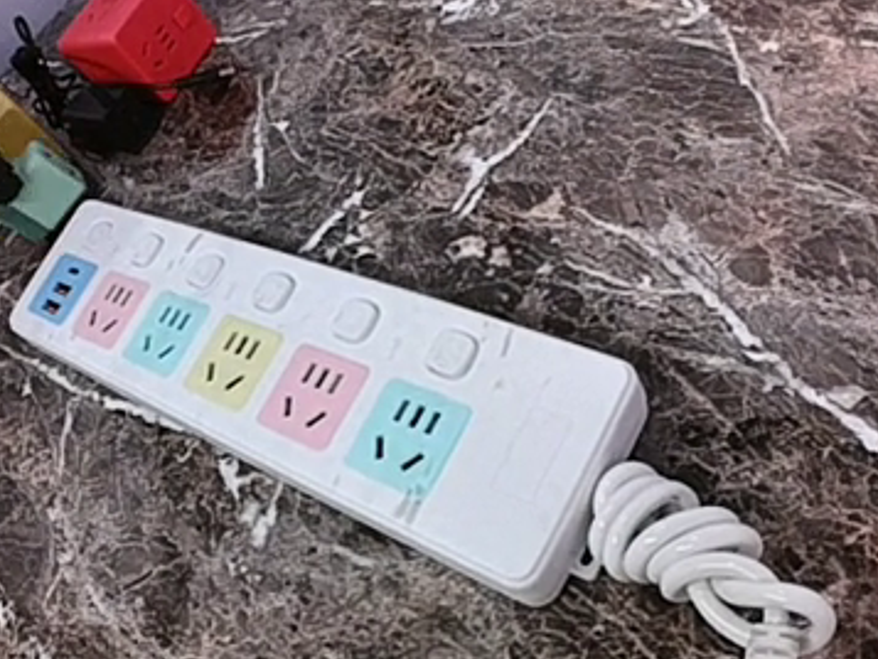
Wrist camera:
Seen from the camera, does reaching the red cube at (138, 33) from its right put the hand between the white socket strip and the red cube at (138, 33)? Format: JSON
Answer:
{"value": "yes"}
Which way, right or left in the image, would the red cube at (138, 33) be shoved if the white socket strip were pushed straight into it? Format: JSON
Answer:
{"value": "left"}
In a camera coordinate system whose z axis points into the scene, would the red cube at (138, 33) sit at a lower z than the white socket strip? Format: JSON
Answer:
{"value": "no"}
